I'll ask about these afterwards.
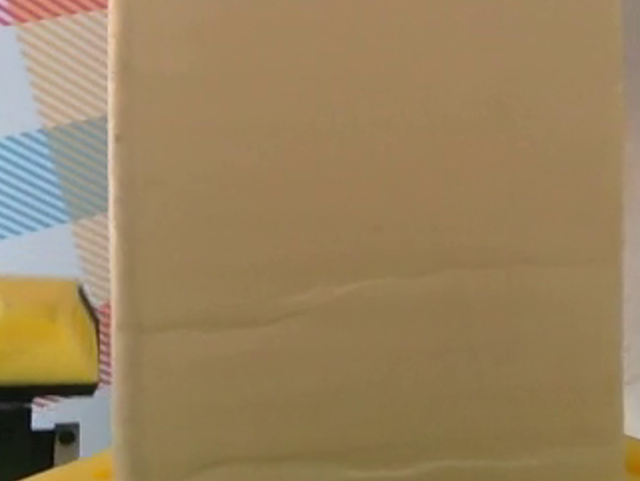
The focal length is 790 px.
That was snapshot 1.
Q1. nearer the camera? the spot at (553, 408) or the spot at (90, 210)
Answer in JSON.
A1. {"result": "spot at (553, 408)"}

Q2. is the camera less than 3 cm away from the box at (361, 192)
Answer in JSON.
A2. {"result": false}

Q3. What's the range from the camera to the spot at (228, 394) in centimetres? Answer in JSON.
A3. {"result_cm": 6.0}

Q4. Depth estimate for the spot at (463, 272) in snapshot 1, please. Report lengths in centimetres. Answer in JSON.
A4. {"result_cm": 6.0}

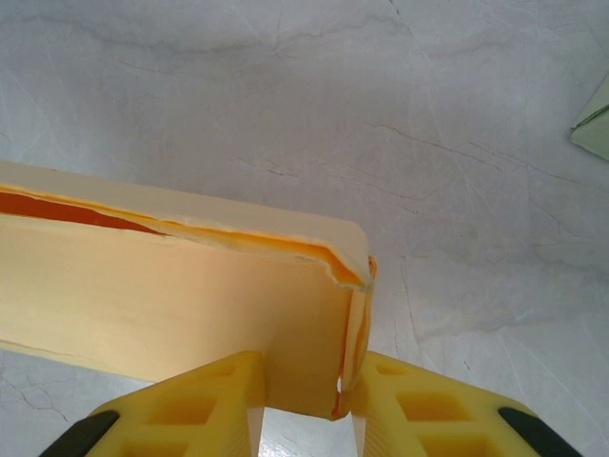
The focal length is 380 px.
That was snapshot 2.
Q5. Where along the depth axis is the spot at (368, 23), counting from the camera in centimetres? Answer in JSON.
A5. {"result_cm": 20.4}

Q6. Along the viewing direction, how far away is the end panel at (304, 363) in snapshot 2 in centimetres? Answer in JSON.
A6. {"result_cm": 9.0}

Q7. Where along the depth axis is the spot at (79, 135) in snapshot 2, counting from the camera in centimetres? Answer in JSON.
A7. {"result_cm": 22.3}

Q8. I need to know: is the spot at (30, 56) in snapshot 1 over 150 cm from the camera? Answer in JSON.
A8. {"result": false}

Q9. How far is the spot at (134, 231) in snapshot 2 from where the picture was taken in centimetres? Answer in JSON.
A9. {"result_cm": 9.4}

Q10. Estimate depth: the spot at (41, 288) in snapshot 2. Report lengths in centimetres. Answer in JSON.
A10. {"result_cm": 9.9}

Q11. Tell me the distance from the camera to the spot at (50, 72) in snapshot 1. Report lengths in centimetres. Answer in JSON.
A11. {"result_cm": 63.6}

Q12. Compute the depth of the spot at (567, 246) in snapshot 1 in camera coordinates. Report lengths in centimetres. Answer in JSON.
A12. {"result_cm": 6.0}

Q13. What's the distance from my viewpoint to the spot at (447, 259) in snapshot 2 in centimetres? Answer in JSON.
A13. {"result_cm": 18.6}

